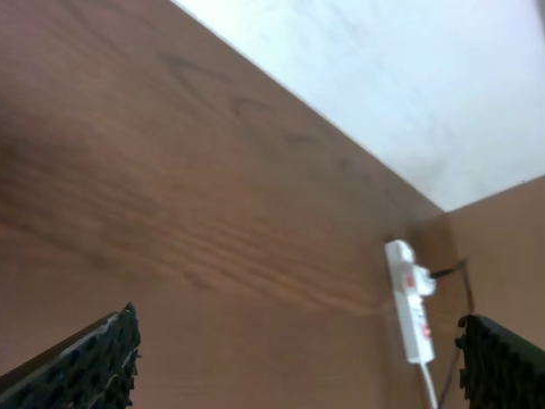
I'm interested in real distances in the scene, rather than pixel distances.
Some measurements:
**What's the as-the-crow-flies distance from the spot at pixel (30, 215) to the spot at pixel (360, 143)?**
0.621 m

**How far does the spot at pixel (401, 68) lie from the point of view of this shot?**
0.589 m

**I want the depth gap: how far behind the spot at pixel (30, 215) is the spot at pixel (520, 297)?**
0.575 m

**Are the camera and the spot at pixel (360, 143) separated by more than 0.4 m?**
yes

**distance from the spot at pixel (529, 78) to the spot at pixel (401, 68)?**
0.253 m

